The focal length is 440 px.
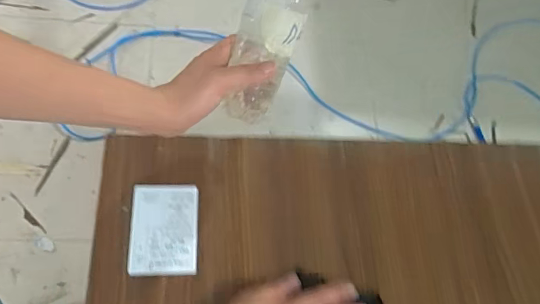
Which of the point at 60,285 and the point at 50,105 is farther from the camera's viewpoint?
the point at 60,285

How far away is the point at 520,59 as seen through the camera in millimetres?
1623

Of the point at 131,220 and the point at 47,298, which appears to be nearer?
the point at 131,220

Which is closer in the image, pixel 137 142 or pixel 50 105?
pixel 50 105

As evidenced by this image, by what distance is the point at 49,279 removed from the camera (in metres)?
1.245

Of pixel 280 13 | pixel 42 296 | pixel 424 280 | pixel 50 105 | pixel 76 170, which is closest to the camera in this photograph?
pixel 50 105

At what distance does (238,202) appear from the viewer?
0.544 m

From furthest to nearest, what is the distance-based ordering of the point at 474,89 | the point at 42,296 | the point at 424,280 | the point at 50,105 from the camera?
the point at 474,89
the point at 42,296
the point at 424,280
the point at 50,105

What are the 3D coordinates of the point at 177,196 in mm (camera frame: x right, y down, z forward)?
(-113, 55, 544)

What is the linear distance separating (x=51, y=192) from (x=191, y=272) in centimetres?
101.4

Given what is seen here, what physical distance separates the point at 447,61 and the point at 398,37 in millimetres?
203

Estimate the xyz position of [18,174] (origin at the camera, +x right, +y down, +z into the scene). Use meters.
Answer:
(-0.763, 0.069, 1.347)

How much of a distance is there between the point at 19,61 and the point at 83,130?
112.6 cm

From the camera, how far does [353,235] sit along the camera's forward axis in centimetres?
52.6

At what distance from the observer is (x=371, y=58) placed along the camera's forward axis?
1747 mm

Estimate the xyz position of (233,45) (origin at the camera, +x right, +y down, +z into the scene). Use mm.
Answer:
(-41, -118, 490)

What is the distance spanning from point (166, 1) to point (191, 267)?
1386mm

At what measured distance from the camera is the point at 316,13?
1741 mm

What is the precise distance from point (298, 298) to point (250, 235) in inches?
3.63

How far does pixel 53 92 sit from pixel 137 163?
0.605 ft

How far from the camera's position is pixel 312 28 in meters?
1.741

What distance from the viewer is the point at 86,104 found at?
405 mm

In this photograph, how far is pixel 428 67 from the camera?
5.575ft
